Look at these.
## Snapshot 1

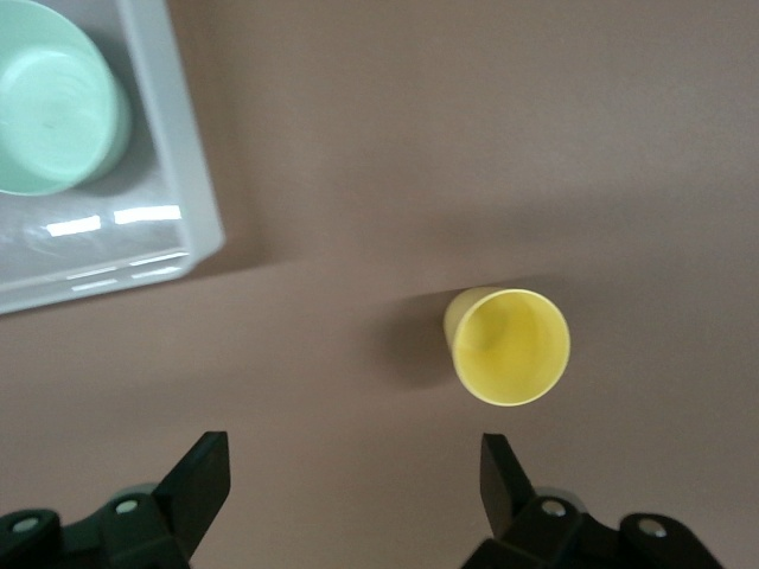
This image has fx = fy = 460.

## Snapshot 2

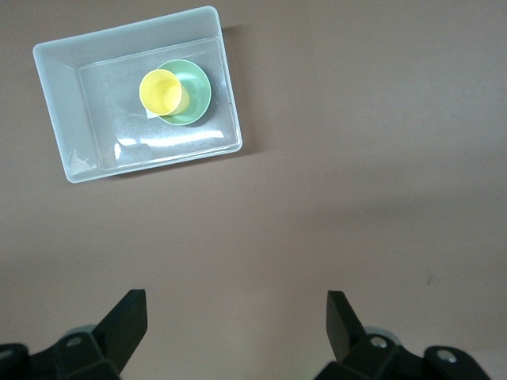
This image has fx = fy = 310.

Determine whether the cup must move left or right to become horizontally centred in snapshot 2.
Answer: right
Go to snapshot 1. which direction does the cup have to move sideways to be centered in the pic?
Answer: left
